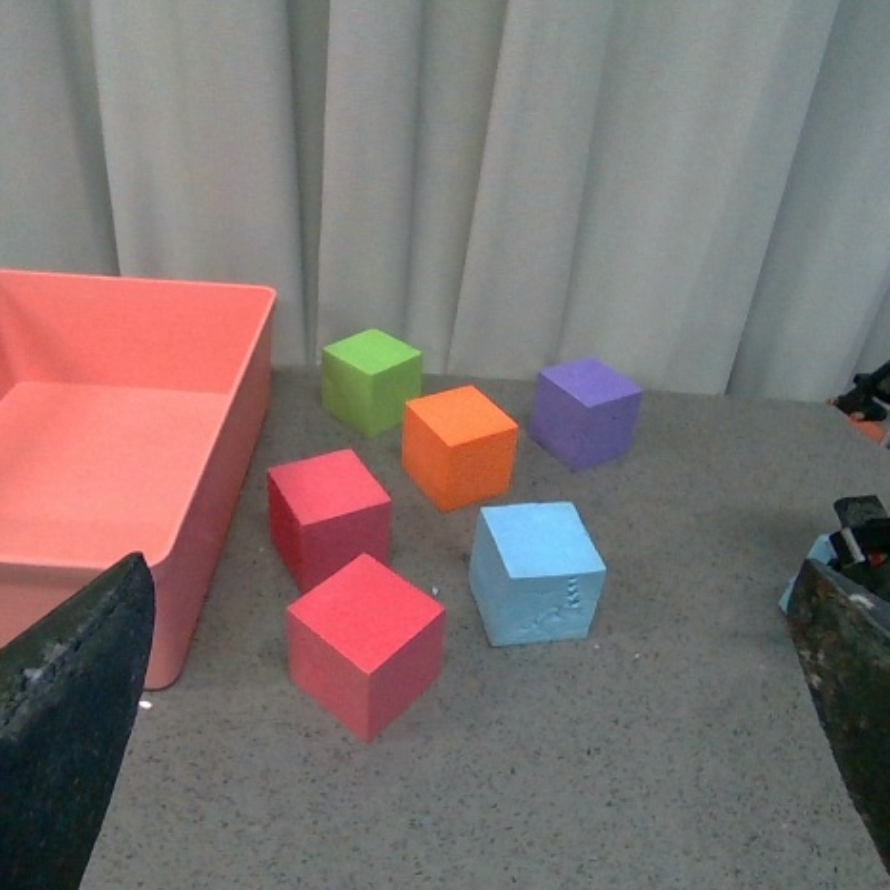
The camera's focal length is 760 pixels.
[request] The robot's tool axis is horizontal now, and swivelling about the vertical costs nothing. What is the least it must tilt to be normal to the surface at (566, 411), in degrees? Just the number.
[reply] 1
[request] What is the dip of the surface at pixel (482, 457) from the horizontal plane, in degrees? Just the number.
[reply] 89
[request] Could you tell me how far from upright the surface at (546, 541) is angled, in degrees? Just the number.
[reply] 88
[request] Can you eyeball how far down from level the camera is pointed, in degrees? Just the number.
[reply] 33
